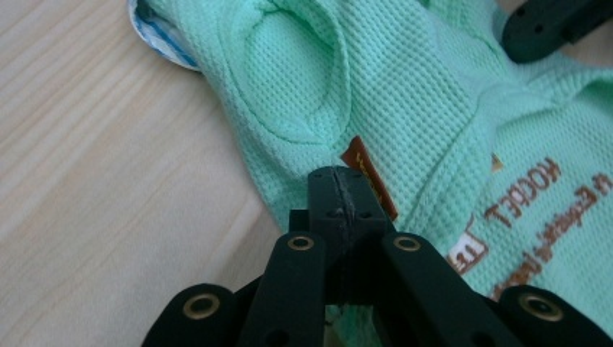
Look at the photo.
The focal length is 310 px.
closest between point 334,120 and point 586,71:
point 334,120
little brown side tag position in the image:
367,174
